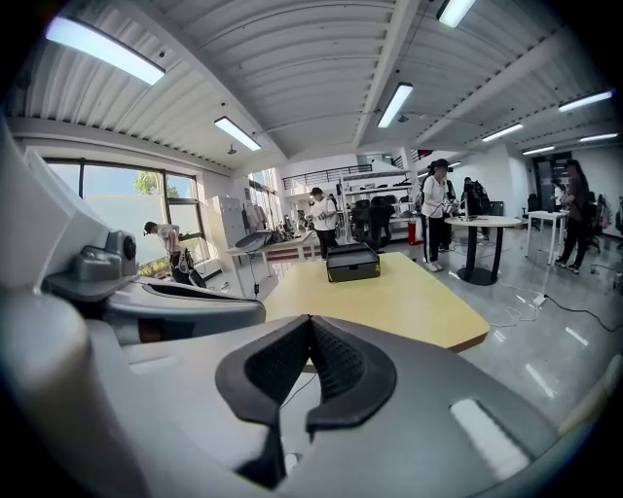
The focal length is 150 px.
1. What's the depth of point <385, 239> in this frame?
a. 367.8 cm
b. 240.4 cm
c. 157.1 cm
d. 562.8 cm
d
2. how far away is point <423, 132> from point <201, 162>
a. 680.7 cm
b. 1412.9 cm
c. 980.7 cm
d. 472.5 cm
b
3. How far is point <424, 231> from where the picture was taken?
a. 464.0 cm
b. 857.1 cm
a
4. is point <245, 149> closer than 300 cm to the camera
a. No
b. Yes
a
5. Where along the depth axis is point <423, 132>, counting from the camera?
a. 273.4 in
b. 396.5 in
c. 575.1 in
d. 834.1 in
a
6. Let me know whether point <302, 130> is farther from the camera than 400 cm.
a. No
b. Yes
b
